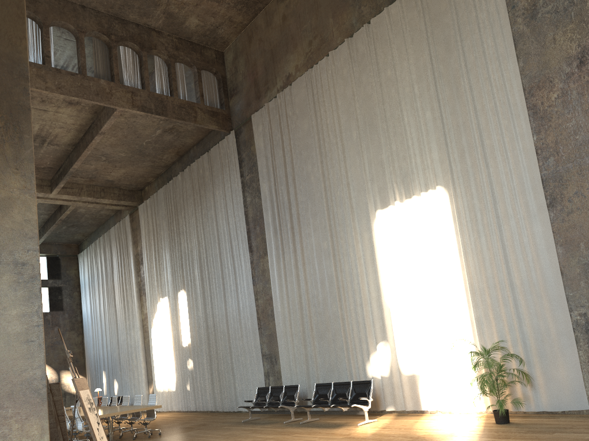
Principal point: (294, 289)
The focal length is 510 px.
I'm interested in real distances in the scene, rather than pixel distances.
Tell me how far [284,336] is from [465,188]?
6342 millimetres

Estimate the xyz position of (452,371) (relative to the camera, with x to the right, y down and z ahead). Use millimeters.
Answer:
(3041, 1586, 9701)

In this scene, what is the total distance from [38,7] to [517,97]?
1180 centimetres

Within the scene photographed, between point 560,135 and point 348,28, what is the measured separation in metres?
6.09

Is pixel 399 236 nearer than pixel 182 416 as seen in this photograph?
Yes

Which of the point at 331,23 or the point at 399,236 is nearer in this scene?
the point at 399,236

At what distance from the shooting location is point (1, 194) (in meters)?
5.21

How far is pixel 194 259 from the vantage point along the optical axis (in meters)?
17.8

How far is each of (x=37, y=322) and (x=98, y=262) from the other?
2174 cm

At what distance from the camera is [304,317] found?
1322 centimetres

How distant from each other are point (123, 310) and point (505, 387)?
60.4 ft

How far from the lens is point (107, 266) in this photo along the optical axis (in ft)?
80.4

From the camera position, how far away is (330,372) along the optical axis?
12.4 m

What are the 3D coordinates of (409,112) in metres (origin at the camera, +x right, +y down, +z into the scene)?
(2.38, -3.64, 10.45)

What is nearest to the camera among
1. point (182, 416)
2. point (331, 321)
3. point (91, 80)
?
point (331, 321)

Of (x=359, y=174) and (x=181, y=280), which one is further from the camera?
(x=181, y=280)

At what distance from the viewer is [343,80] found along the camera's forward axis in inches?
471

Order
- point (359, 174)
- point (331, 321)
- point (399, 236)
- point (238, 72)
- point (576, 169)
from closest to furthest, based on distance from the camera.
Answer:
point (576, 169), point (399, 236), point (359, 174), point (331, 321), point (238, 72)

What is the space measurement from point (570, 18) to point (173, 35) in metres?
11.3

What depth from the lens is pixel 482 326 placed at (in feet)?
30.4

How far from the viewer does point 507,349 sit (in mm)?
8099

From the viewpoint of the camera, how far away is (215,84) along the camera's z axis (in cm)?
1644

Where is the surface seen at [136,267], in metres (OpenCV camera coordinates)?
(-6.93, -0.92, 22.18)
